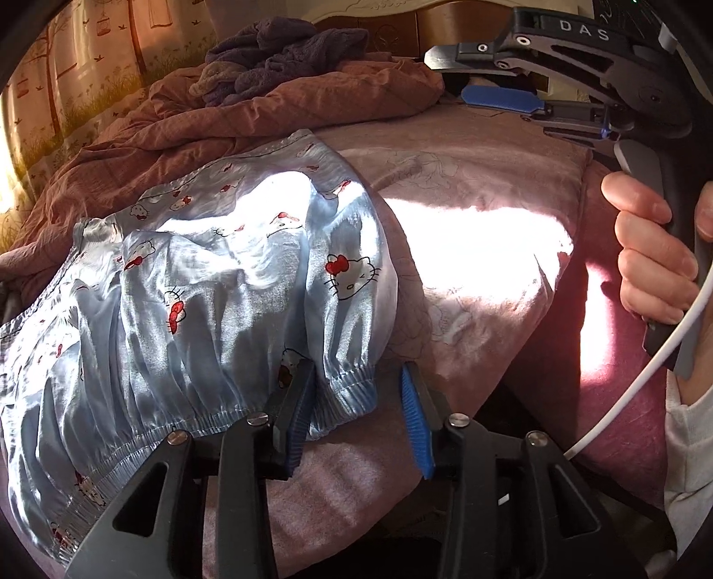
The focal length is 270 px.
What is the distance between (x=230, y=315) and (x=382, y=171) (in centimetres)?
20.3

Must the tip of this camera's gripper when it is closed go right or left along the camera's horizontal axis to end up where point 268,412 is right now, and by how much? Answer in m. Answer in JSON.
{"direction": "left", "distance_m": 0.028}

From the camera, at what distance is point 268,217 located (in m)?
0.185

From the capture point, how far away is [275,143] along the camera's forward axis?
40.5cm

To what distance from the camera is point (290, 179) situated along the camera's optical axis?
196 millimetres

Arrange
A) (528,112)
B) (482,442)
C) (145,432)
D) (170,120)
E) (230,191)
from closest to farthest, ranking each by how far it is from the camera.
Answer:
(482,442)
(145,432)
(528,112)
(230,191)
(170,120)

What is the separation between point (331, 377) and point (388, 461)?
47mm

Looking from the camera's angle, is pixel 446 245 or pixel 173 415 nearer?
pixel 173 415

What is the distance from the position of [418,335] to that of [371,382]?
39 millimetres

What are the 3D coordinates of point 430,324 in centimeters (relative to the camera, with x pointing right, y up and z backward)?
(3.8, -1.4, -13.6)

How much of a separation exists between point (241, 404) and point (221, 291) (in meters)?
0.051

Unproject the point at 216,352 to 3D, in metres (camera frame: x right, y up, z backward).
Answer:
(-0.056, -0.023, -0.100)

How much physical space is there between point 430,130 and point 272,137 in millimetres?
273

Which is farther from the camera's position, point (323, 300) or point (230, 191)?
point (230, 191)

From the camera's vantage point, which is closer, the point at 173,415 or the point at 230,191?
the point at 173,415

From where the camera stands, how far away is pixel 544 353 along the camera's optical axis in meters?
0.214

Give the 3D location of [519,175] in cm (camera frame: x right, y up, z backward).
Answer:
(17.0, 12.7, -22.6)

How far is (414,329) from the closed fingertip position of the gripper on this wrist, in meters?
0.036

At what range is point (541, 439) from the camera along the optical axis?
0.062 metres

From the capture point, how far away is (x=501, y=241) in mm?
174

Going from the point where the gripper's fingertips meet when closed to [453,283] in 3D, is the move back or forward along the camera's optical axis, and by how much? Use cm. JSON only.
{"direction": "forward", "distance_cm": 2.1}

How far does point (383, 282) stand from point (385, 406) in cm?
5.8

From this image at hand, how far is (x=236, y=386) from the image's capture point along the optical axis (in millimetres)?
96

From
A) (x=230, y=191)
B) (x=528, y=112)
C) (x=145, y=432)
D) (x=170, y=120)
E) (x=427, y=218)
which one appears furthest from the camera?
(x=170, y=120)

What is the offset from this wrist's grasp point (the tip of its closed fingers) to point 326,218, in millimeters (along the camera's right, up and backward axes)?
(-17, 84, -33)

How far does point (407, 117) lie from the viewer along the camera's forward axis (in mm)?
441

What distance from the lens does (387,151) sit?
0.278 m
